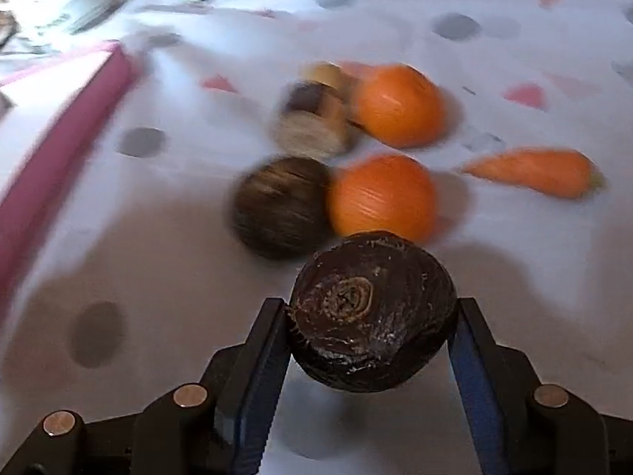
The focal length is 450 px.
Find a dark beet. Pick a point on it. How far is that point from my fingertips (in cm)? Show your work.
Where the fingertips would meet: pixel (371, 312), depth ≈ 12.9 cm
Dark beet: pixel (375, 311), depth ≈ 10.4 cm
Forward = object depth - fingertip depth = 10.4 - 12.9 = -2.5 cm
Right of the fingertips ≈ 0.1 cm
Down from the fingertips ≈ -0.7 cm
Total distance = √(forward² + right² + down²) = √((-2.5)² + 0.1² + (-0.7)²) = 2.6 cm
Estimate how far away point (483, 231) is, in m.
0.17
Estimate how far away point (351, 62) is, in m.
0.27
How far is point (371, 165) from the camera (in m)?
0.16
